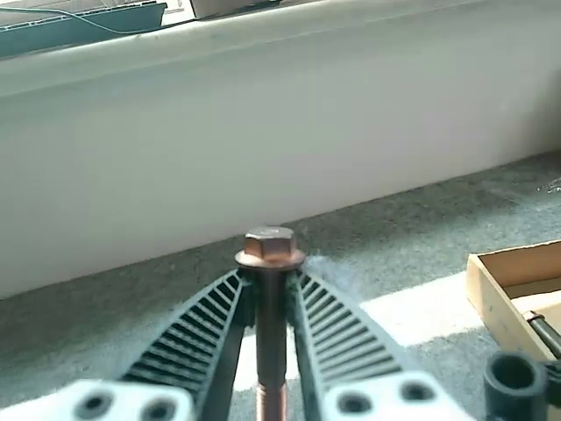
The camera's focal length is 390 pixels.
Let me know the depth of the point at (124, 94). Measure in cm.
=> Approximately 41.6 cm.
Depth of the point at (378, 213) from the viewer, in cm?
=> Approximately 53.7 cm.
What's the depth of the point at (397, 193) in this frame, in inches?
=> Approximately 22.5 in.
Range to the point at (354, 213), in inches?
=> Approximately 21.5 in.
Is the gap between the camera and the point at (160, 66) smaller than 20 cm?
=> No.
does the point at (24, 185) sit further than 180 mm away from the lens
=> Yes.
